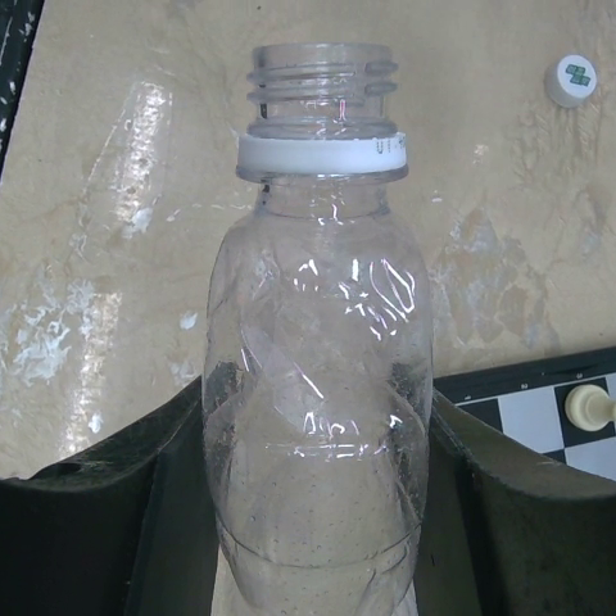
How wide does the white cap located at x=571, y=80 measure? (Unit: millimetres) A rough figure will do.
33
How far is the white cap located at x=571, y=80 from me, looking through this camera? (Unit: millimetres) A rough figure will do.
318
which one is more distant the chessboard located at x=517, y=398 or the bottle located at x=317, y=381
chessboard
